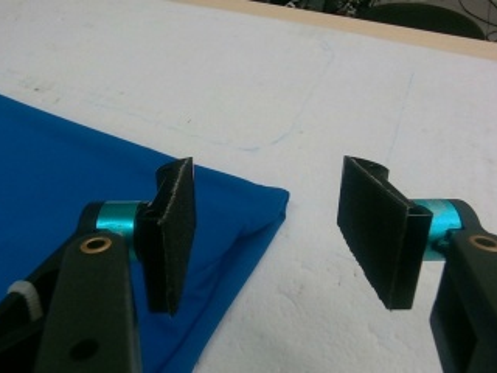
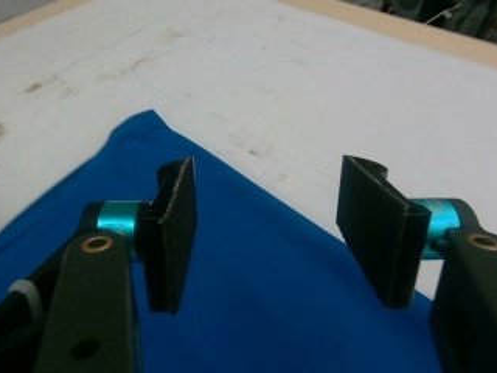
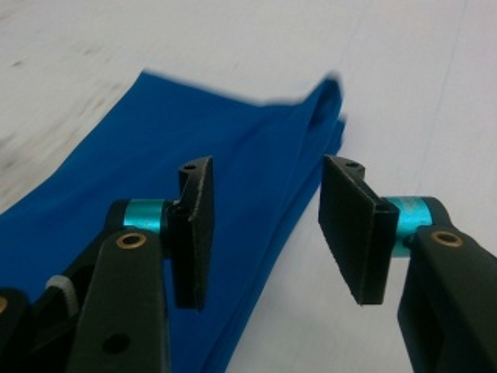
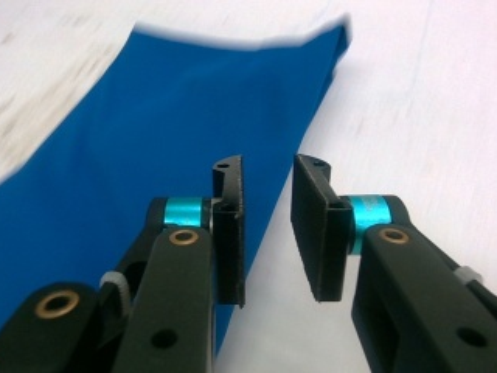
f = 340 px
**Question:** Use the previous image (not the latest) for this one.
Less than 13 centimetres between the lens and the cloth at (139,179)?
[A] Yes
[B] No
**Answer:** [B] No

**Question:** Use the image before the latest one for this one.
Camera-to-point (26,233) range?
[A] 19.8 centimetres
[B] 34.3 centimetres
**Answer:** [A] 19.8 centimetres

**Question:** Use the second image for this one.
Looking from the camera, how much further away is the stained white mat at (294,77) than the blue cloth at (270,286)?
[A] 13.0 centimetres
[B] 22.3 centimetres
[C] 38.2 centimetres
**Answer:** [A] 13.0 centimetres

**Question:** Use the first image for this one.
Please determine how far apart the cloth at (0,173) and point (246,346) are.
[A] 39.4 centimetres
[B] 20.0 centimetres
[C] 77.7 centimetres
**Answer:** [B] 20.0 centimetres

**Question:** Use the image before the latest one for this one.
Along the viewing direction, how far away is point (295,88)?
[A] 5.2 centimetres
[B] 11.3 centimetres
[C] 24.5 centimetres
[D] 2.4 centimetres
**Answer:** [C] 24.5 centimetres

